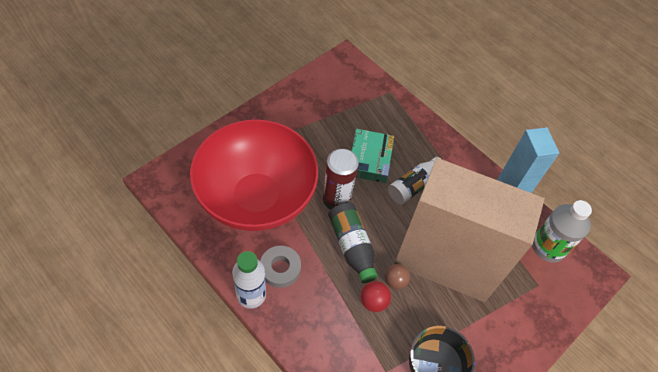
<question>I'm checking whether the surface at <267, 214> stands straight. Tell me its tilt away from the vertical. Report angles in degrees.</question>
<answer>61 degrees</answer>
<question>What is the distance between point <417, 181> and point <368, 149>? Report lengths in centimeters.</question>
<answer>11.7 cm</answer>
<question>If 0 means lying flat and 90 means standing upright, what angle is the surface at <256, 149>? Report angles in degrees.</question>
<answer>40 degrees</answer>
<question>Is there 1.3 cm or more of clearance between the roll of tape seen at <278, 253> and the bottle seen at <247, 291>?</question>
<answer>no</answer>
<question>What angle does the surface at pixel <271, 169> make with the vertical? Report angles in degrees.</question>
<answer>62 degrees</answer>
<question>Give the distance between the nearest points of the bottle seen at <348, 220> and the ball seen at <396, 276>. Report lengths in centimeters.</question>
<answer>1.4 cm</answer>
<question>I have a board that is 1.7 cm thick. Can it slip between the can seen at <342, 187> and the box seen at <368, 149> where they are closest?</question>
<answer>yes</answer>
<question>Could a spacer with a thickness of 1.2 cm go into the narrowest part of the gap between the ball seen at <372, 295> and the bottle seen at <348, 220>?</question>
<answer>no</answer>
